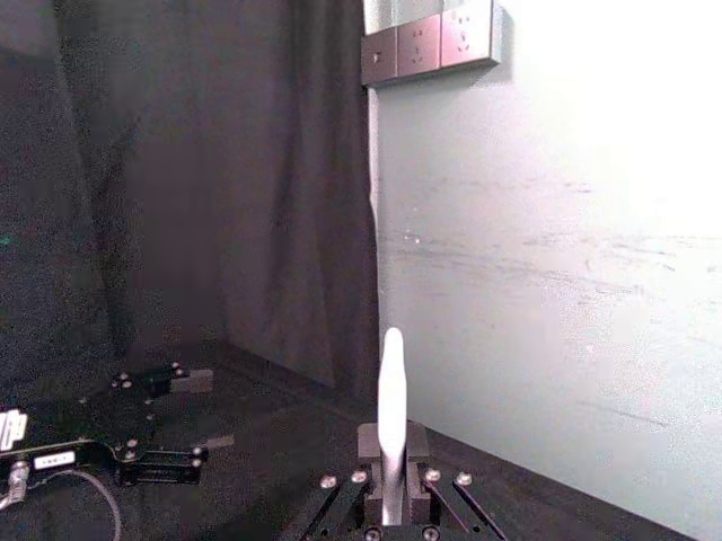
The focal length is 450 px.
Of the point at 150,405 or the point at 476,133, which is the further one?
the point at 476,133

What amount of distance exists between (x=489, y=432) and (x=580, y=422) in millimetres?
171

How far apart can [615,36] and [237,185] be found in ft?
2.053

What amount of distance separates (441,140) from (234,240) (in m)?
0.421

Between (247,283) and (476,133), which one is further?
(247,283)

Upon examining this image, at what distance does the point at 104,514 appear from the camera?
381 mm

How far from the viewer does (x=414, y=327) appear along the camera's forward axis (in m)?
0.900

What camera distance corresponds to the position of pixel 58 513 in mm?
383

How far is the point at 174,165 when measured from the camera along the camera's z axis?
736 millimetres

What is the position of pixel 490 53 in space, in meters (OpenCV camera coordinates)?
(0.199, -0.335, 0.677)

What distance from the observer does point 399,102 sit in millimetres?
843

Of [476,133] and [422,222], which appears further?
[422,222]

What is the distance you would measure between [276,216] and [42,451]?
24.07 inches

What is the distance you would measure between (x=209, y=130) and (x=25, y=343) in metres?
0.432

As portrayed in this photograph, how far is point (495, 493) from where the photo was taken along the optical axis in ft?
1.342

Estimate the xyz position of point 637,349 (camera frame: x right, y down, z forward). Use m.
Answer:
(0.402, 0.114, 0.638)

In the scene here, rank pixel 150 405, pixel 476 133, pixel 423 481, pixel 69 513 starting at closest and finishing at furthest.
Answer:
pixel 423 481, pixel 150 405, pixel 69 513, pixel 476 133

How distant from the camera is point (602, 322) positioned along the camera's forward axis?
2.180ft

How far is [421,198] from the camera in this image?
0.847 metres

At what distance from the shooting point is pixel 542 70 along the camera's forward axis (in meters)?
0.666

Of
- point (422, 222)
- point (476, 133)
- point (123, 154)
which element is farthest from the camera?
point (422, 222)

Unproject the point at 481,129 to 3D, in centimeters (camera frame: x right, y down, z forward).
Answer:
(20.3, -24.0, 74.5)

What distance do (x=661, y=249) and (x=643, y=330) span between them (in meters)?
0.118
